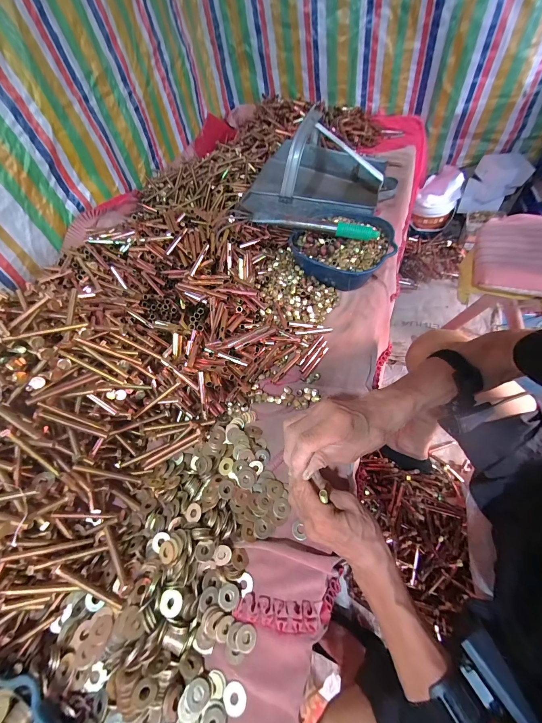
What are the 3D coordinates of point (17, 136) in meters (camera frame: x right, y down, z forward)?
(-0.656, -0.583, 0.711)

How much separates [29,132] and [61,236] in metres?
0.259

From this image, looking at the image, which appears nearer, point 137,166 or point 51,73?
point 51,73

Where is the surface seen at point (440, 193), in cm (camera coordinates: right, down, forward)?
(82.4, -81.6, 133.5)

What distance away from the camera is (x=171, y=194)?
956 millimetres

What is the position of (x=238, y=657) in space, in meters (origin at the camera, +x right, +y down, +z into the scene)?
(-0.038, 0.341, 0.316)

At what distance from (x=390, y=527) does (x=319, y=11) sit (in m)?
1.721

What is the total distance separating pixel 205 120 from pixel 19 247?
1.080 metres

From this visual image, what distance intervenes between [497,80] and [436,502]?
170.8cm

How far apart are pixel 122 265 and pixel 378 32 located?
1388 millimetres

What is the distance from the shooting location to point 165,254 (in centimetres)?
65.2

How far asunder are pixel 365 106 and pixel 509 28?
1.795ft

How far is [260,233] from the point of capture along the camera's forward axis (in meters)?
0.770

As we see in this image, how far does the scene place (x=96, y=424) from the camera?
41.6 cm

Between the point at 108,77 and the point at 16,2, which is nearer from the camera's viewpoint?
the point at 16,2

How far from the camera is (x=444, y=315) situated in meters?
1.147

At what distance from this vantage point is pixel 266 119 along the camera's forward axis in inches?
43.56

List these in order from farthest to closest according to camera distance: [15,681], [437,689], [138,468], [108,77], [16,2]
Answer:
[108,77] > [16,2] > [138,468] > [15,681] > [437,689]

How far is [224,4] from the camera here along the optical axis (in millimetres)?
1041

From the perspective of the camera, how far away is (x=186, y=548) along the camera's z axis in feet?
1.164

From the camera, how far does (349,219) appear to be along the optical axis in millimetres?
671

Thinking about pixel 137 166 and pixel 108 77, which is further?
pixel 137 166

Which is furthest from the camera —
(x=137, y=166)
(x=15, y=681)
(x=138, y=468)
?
(x=137, y=166)
